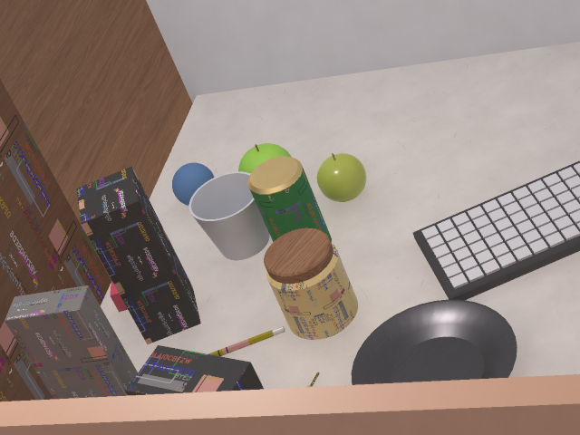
depth at the box at (71, 343):
1.4 meters
depth at the can at (285, 197):
1.5 meters
depth at the jar at (310, 284):
1.4 meters
depth at pixel (46, 111):
3.8 meters
depth at pixel (266, 180):
1.5 meters
depth at pixel (348, 343):
1.5 meters
